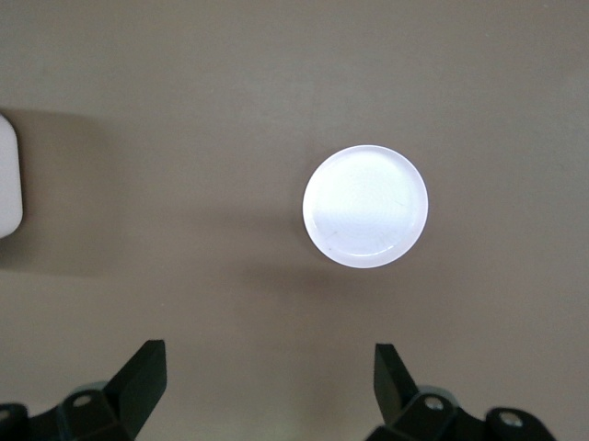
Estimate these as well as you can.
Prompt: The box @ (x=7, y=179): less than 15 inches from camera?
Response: no

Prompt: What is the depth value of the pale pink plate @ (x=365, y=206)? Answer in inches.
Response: Maybe 21.4 inches.

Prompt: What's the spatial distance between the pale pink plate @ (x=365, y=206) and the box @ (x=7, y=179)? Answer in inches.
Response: It comes to 20.8 inches.

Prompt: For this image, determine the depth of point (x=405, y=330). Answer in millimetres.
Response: Roughly 581 millimetres.

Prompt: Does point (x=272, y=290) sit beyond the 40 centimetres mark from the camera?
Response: yes

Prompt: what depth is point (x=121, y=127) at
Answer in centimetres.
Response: The depth is 53.4 centimetres.

